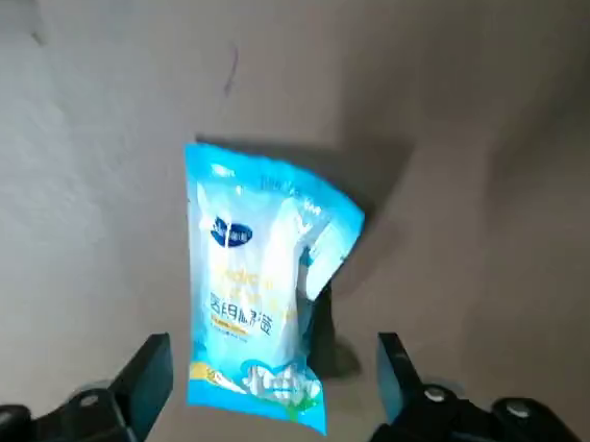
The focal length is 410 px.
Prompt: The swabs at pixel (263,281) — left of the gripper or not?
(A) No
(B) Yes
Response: (B)

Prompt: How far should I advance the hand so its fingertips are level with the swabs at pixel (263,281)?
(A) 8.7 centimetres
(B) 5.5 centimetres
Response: (B)

